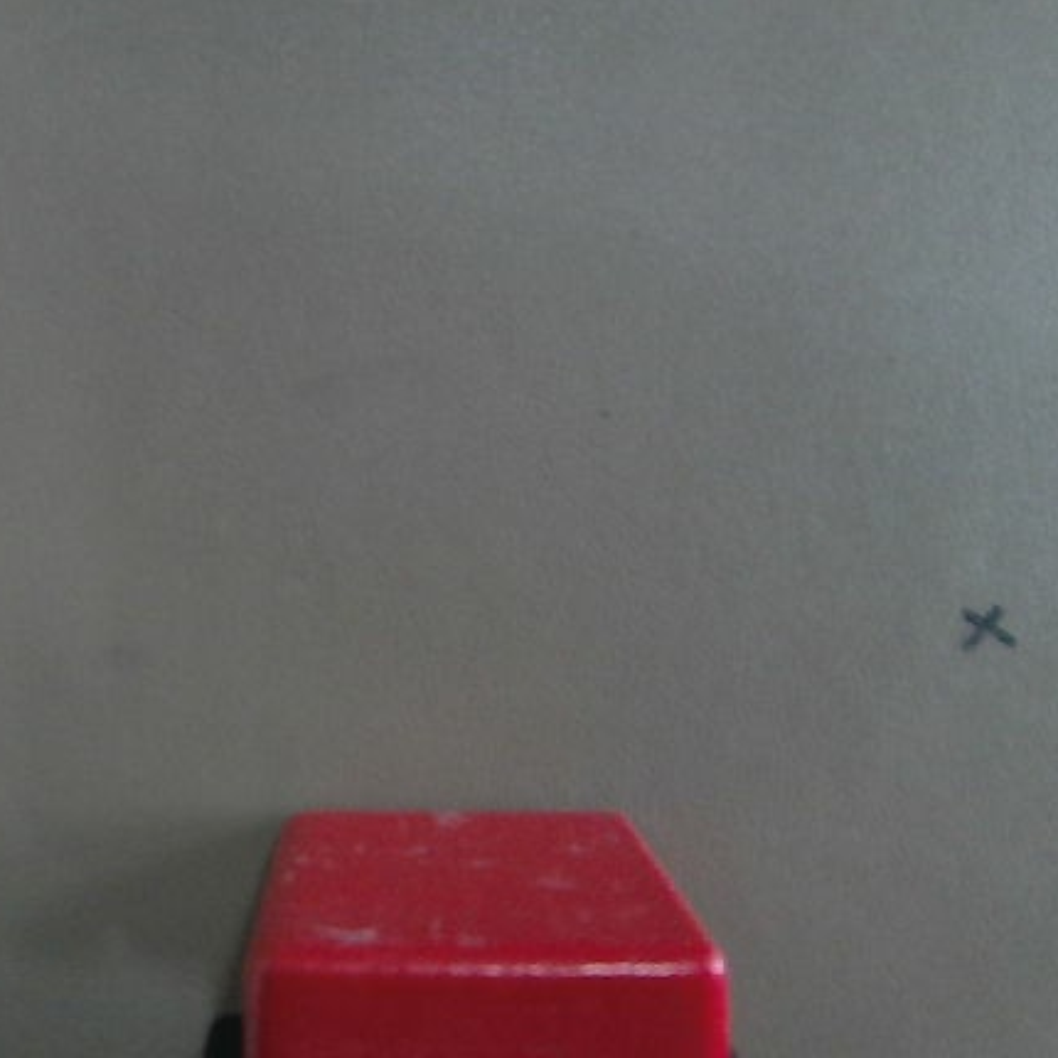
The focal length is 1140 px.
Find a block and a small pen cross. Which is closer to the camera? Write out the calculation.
Block: at (483, 938), depth ≈ 11.9 cm
Small pen cross: at (987, 628), depth ≈ 17.2 cm
Compare the depths: 11.9 < 17.2
Closer to the camera: block
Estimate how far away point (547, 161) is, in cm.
17.2
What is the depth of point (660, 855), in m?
0.17
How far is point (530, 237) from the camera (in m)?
0.17
